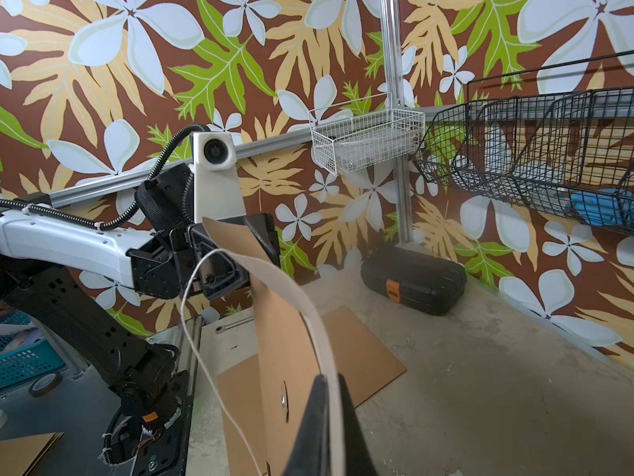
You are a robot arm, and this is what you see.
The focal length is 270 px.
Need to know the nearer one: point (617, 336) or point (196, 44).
Point (617, 336)
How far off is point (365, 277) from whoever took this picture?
74.2 cm
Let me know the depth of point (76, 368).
72.6 cm
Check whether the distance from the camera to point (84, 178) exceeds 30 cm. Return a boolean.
True
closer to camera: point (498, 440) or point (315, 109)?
Point (498, 440)
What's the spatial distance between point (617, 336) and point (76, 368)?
119.8 cm
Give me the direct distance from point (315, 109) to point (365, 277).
45.8 cm
